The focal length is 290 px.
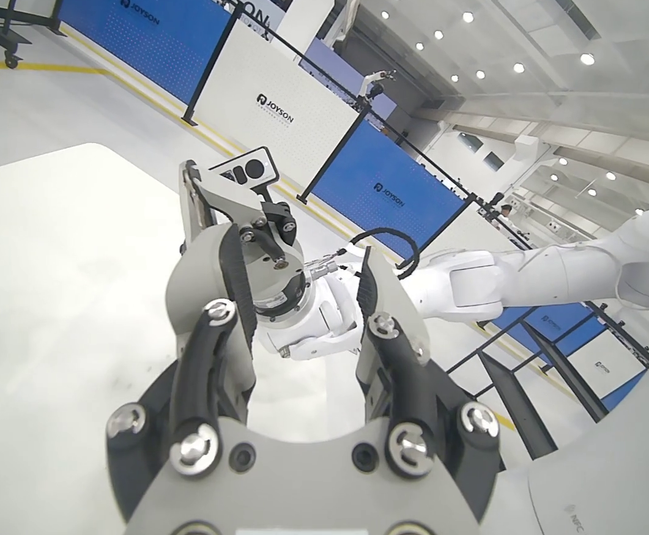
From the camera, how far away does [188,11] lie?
93.22 inches

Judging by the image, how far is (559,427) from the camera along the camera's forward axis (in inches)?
135.49

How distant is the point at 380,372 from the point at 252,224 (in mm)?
136

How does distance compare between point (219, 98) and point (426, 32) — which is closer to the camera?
point (219, 98)

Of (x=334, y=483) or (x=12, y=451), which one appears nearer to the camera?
(x=334, y=483)

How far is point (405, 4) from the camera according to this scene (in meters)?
5.17

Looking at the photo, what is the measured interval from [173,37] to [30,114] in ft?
5.52

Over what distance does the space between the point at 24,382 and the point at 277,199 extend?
9.332 ft

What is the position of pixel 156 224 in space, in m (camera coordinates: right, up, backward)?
(-0.300, 0.077, -0.502)

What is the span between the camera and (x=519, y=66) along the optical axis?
4.83 m

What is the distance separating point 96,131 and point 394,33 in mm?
6544

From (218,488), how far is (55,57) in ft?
11.14

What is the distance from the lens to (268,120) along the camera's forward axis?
288.0 cm

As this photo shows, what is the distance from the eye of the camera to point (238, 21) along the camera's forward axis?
2421mm

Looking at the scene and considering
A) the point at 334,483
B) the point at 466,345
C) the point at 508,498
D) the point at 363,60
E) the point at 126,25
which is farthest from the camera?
the point at 363,60

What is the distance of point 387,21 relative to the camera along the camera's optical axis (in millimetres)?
5659

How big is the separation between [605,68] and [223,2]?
15.937ft

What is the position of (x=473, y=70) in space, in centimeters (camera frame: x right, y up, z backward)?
(301.9, 398.1, -572.5)

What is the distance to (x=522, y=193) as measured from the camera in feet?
18.56

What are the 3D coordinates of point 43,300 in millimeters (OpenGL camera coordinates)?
(-306, -37, -292)

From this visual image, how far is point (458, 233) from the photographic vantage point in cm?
355.2

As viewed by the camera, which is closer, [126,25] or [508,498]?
[508,498]

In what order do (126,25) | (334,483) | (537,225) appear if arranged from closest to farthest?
(334,483) < (126,25) < (537,225)
